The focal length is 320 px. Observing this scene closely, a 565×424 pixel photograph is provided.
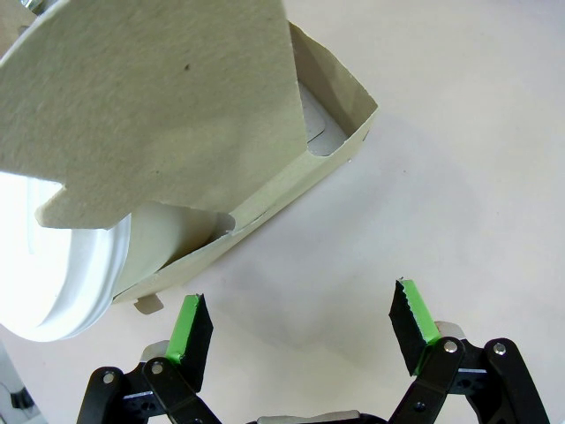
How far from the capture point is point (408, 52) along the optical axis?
0.769 feet

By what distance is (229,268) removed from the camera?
0.24 meters

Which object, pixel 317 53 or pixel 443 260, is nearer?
pixel 317 53

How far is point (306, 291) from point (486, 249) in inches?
5.81

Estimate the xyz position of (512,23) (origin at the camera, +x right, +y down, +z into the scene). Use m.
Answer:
(0.234, -0.196, 0.220)

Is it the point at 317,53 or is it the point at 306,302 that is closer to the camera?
the point at 317,53

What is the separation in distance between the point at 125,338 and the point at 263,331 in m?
0.13

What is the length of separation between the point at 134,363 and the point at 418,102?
0.33 meters

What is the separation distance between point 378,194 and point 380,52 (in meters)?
0.12

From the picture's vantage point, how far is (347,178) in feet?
0.77

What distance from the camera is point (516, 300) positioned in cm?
21.0

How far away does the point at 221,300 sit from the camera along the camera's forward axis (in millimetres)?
244

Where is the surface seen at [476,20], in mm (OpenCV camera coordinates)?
(187, -189, 226)

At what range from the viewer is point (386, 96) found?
0.772 ft

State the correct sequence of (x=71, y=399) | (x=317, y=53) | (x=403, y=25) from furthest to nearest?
(x=71, y=399) > (x=403, y=25) > (x=317, y=53)

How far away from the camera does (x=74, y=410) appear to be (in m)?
0.26

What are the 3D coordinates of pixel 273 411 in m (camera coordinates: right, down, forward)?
(-0.008, 0.161, 0.232)

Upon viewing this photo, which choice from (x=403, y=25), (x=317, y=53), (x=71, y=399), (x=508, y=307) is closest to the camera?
(x=317, y=53)

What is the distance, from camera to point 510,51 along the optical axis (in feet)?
0.72

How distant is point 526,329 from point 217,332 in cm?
26.5

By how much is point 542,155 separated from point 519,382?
0.792 ft

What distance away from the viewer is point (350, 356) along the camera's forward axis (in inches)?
8.94

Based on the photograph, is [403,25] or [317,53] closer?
[317,53]
